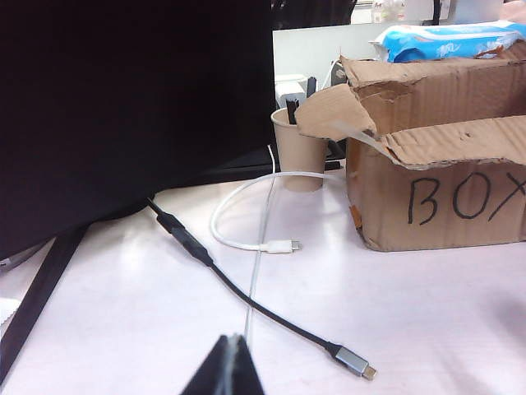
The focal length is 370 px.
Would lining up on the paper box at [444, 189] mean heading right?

Yes

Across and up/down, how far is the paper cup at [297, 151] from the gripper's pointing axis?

0.039 metres to the right, 0.089 metres down

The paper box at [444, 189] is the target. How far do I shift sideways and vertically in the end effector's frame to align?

0.163 metres to the right, 0.076 metres down

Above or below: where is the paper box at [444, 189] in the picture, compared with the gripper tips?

Above

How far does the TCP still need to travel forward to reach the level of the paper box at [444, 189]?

0.234 metres

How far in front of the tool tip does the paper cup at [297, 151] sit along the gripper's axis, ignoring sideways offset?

0.356 metres

